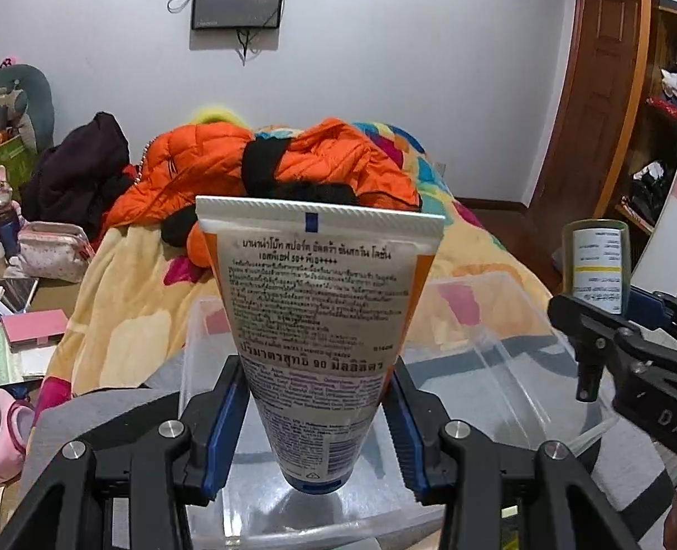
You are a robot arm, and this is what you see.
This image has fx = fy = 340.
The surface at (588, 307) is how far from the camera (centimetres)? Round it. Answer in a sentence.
The z-distance from the camera to the surface at (588, 307) is 13 cm.

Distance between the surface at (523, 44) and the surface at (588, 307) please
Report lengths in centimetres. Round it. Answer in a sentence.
Between the surface at (523, 44) and the surface at (588, 307), the distance is 232 cm.

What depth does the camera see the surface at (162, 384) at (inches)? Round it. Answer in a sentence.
The distance from the camera to the surface at (162, 384) is 12 in.

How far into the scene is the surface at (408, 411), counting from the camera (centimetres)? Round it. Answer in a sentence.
The surface at (408, 411) lies at roughly 8 cm from the camera.

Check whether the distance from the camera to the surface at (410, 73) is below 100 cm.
no

